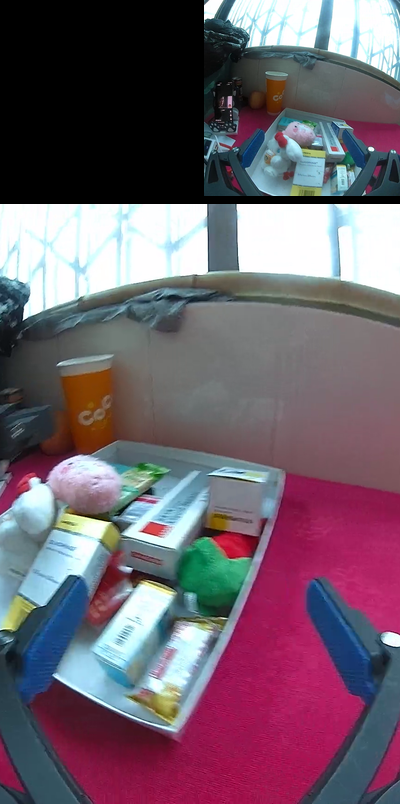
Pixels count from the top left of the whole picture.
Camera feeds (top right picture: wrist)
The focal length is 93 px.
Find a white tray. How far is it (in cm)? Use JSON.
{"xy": [278, 118], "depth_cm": 30.4}
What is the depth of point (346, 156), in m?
0.180
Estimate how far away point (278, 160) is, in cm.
14.1
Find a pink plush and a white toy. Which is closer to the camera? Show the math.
Pink plush: pixel (299, 133), depth ≈ 18.9 cm
White toy: pixel (281, 152), depth ≈ 15.1 cm
Comparison: 15.1 < 18.9
Closer: white toy
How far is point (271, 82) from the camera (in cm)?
30.2
